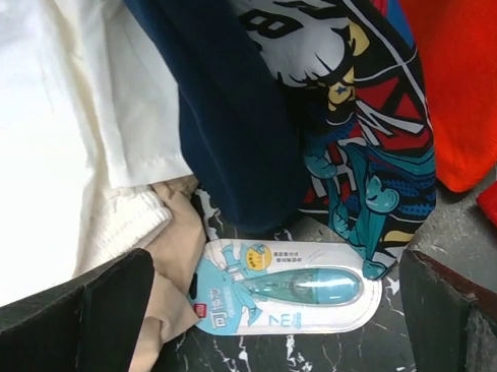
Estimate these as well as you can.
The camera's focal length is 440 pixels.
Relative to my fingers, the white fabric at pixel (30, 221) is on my left.
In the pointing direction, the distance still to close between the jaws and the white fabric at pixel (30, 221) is 135 mm.
